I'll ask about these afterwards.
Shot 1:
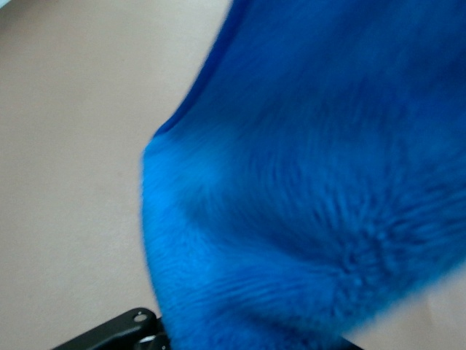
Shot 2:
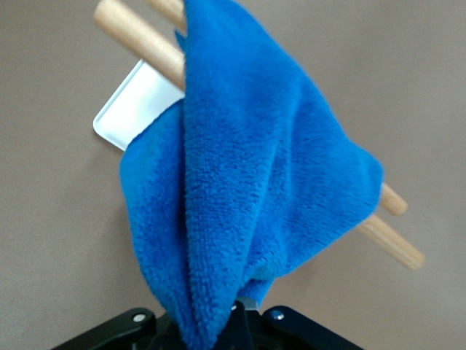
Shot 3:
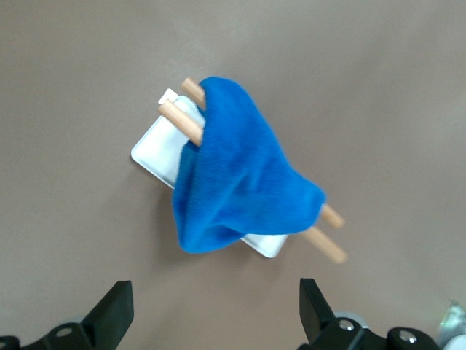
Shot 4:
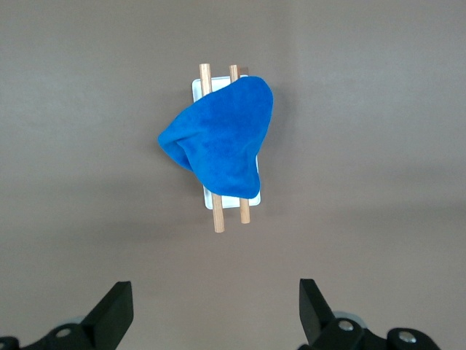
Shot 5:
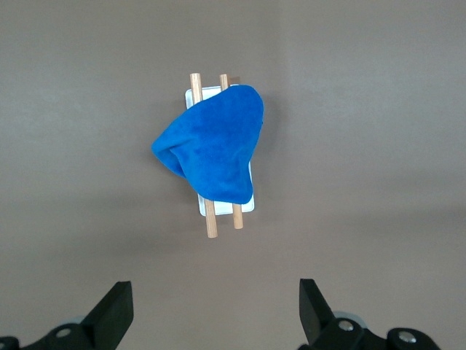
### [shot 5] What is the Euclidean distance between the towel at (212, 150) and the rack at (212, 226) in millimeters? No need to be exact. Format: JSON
{"estimate_mm": 117}

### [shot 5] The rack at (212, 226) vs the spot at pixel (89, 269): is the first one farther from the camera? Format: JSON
{"estimate": false}

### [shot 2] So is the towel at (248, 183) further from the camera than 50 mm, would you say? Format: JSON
{"estimate": true}

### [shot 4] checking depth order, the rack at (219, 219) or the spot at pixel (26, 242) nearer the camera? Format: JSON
{"estimate": "rack at (219, 219)"}

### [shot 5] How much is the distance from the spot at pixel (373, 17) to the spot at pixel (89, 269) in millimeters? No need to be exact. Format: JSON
{"estimate_mm": 728}

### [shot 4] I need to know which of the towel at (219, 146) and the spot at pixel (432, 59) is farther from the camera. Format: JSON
{"estimate": "spot at pixel (432, 59)"}

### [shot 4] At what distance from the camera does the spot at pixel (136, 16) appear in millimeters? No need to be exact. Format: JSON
{"estimate_mm": 490}

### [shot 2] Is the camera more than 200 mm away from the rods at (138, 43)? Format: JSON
{"estimate": false}

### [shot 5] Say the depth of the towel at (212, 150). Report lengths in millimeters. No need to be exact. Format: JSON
{"estimate_mm": 397}

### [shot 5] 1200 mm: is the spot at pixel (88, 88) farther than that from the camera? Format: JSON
{"estimate": false}

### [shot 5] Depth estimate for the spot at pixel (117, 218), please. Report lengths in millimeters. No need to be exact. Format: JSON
{"estimate_mm": 554}

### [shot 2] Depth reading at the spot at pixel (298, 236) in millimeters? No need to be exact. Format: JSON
{"estimate_mm": 139}

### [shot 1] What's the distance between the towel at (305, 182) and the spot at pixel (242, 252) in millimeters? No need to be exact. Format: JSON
{"estimate_mm": 34}

